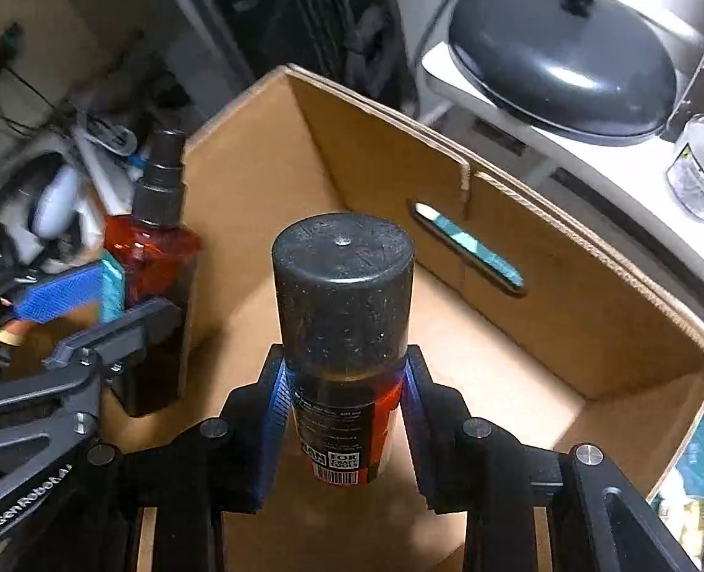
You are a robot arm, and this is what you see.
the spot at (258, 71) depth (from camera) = 9 inches
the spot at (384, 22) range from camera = 10 inches
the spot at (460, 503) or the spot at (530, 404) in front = the spot at (460, 503)
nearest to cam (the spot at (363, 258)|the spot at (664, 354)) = the spot at (363, 258)
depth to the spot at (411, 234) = 10 inches
